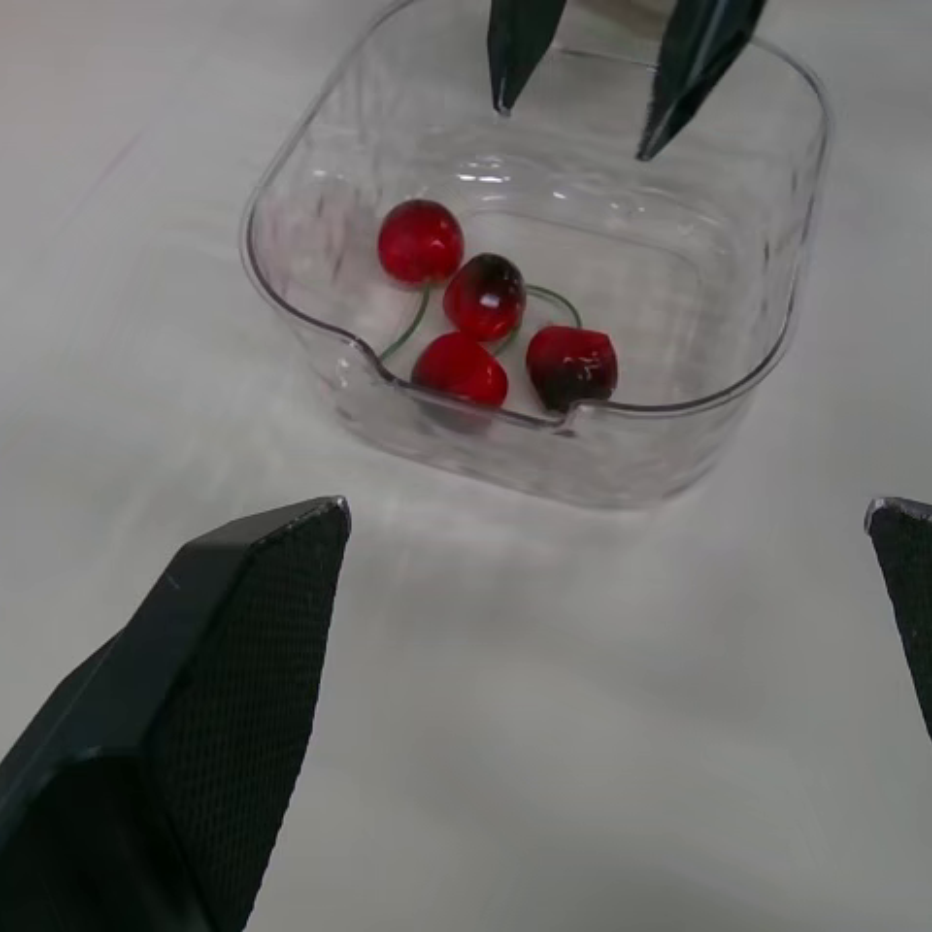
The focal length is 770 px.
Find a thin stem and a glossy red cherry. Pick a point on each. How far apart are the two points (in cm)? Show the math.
Thin stem: pixel (424, 305), depth ≈ 28.0 cm
Glossy red cherry: pixel (569, 360), depth ≈ 24.8 cm
Offset across the image ≈ 5.7 cm
Depth offset = 28.0 − 24.8 = 3.2 cm
Straight-line distance = √(offset across the image² + depth offset²) = √(5.7² + 3.2²) = 6.5 cm
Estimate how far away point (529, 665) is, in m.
0.223
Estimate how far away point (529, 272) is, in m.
0.294
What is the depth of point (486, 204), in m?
0.308
